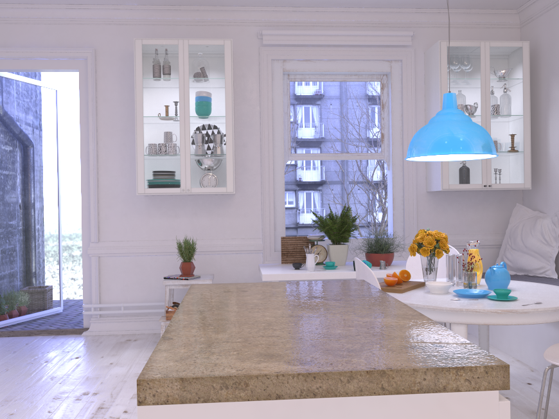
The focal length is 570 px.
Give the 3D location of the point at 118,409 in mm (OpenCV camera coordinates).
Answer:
(-902, 1122, 3199)

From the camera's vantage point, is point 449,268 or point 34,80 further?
point 34,80

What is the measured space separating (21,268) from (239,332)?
16.3 ft

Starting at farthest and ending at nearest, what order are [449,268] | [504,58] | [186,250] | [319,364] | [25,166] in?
[25,166] > [504,58] > [186,250] > [449,268] > [319,364]

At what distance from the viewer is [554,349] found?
2642 millimetres

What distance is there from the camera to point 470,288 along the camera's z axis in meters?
3.20

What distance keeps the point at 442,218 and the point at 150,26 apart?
323 centimetres

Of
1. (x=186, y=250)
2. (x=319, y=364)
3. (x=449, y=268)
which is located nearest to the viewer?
(x=319, y=364)

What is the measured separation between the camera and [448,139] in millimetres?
3348

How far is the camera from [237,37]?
522 cm

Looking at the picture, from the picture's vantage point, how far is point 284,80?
5389mm

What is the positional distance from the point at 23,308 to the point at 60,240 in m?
0.82

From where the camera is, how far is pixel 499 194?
5419mm

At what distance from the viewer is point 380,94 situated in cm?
547

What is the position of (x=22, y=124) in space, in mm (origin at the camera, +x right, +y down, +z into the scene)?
(-2542, -841, 5639)

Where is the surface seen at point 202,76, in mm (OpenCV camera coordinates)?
(-647, -1124, 4805)

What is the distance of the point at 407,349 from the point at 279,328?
0.33 meters

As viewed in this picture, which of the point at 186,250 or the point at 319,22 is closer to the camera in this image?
the point at 186,250

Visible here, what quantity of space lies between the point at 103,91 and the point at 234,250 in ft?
6.08

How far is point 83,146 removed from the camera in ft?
17.0

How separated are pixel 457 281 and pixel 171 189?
2.48 m

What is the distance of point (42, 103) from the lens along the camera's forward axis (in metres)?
5.89

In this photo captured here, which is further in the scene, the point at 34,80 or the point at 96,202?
the point at 34,80
